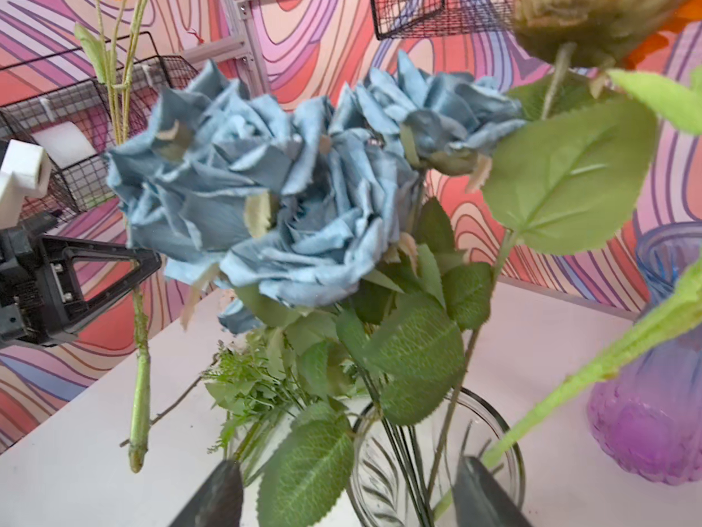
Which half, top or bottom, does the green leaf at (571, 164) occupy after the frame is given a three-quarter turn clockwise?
top
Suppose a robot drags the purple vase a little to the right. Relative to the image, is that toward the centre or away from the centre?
away from the centre
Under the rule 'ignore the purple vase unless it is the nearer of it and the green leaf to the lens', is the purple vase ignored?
yes
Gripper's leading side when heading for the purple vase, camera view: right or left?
right
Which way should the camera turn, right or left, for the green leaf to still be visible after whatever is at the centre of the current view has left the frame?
right
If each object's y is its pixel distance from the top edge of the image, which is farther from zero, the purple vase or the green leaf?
the purple vase
